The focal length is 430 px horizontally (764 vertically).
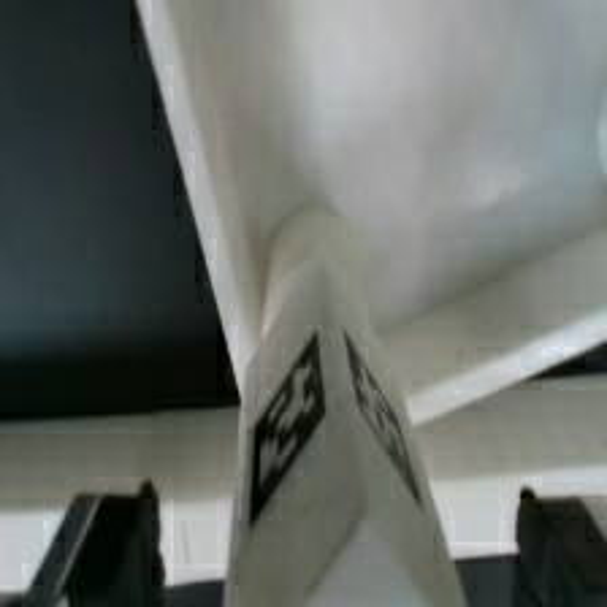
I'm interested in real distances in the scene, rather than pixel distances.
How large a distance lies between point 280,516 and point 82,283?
0.111 meters

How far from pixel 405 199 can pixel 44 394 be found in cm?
13.8

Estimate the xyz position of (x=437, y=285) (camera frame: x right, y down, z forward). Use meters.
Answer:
(0.047, -0.003, 0.154)

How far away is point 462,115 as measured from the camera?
0.139 metres

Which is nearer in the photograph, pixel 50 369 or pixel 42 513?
pixel 42 513

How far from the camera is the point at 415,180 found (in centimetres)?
14.4

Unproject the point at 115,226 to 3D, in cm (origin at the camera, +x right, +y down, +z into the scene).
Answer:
(-6.5, -1.4, 14.5)

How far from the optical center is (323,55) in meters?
0.132

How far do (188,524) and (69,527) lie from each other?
6.9 cm

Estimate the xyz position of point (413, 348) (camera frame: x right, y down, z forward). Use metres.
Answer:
(0.037, 0.010, 0.151)

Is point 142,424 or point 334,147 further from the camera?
point 142,424

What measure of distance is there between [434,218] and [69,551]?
0.119 meters

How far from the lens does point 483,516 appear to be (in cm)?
14.0

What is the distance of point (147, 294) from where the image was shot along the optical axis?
5.97 inches

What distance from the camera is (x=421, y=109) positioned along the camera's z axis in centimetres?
13.8

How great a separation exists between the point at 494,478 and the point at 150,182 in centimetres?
12.5

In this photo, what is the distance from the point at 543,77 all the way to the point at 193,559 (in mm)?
145

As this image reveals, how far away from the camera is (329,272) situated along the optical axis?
8.9cm

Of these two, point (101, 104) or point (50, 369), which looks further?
point (50, 369)

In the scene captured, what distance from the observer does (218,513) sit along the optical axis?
0.470 ft

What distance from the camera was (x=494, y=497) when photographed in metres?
0.140
